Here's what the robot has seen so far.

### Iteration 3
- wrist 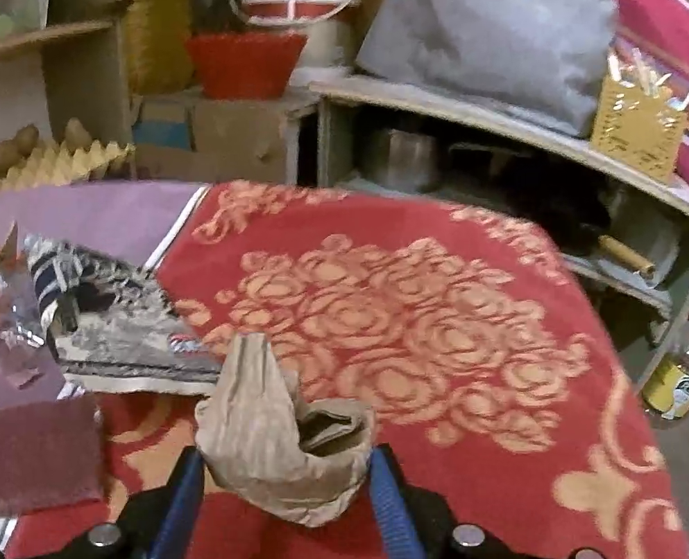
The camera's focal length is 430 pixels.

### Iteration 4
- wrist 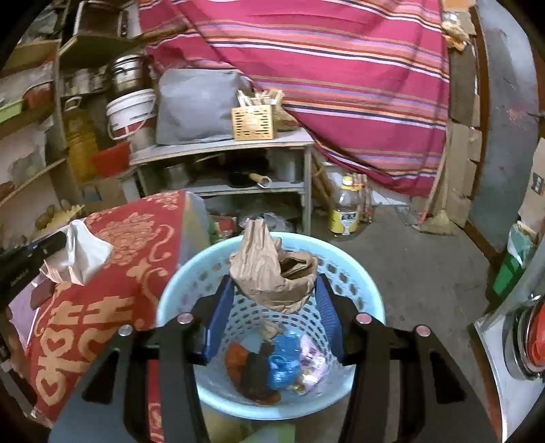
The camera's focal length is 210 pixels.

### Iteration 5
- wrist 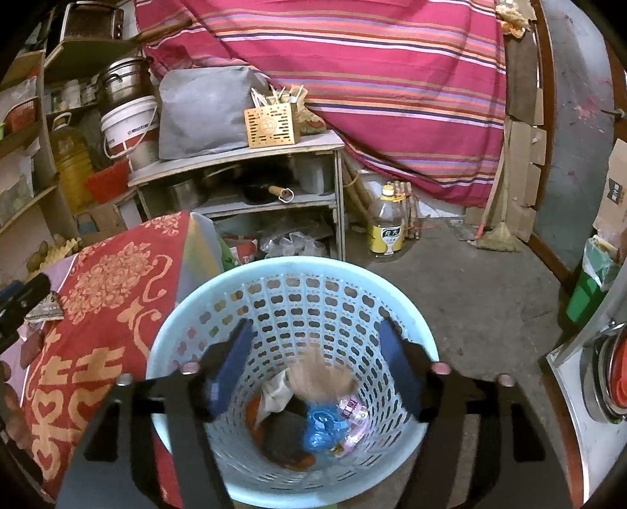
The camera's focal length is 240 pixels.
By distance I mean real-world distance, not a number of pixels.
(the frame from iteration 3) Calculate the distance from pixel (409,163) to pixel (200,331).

0.653 m

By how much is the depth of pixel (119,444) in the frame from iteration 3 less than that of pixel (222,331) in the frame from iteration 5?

0.096 m

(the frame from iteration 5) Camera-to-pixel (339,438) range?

0.238 m

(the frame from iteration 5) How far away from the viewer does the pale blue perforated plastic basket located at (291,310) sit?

0.306 m

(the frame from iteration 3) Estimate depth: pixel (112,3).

0.557 m

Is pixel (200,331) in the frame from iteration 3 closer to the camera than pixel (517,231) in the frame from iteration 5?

yes

